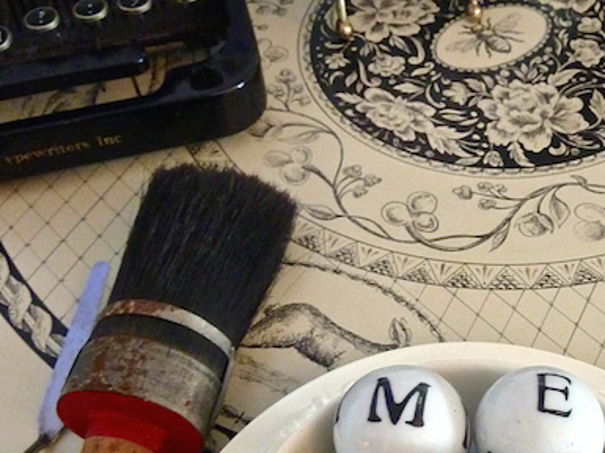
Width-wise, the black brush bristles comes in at 2 inches.
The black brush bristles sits 17 inches from the camera.
